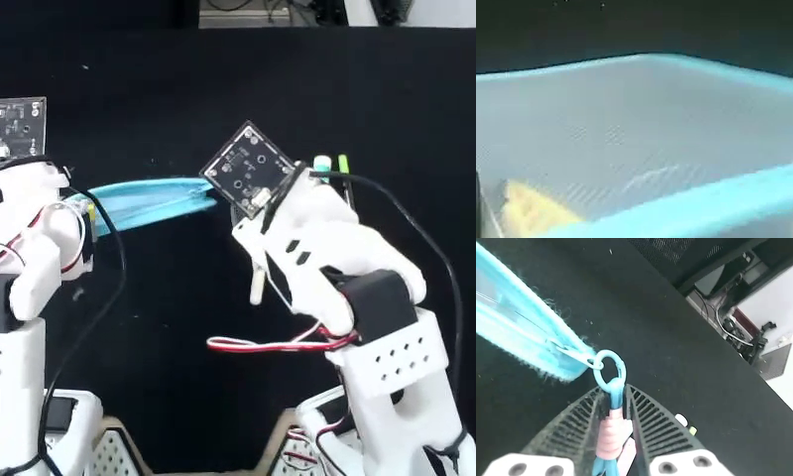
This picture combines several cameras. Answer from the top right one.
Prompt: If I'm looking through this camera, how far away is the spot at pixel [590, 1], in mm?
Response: 345 millimeters

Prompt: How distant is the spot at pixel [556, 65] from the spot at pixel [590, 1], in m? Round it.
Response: 0.05 meters

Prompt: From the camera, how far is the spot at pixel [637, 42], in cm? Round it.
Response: 34 centimeters

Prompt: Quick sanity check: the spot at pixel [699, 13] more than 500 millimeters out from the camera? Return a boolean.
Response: False

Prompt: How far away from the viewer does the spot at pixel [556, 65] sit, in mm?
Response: 327 millimeters

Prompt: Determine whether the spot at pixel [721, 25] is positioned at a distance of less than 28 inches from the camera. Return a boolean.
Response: True

